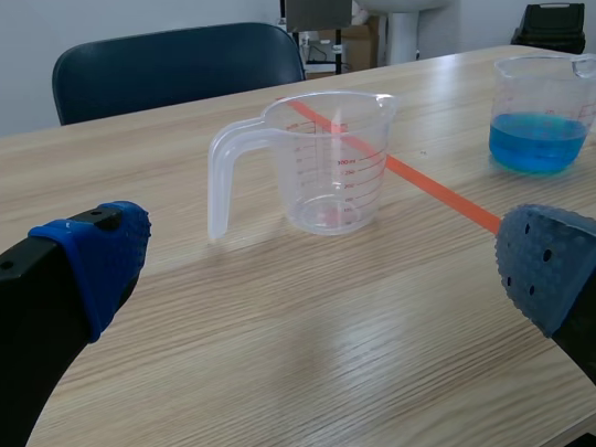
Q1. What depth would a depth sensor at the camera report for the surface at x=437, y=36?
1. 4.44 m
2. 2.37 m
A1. 2.

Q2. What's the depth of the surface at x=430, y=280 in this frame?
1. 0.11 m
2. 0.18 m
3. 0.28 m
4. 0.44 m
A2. 3.

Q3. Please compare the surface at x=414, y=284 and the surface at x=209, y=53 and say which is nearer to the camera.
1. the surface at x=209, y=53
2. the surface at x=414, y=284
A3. 2.

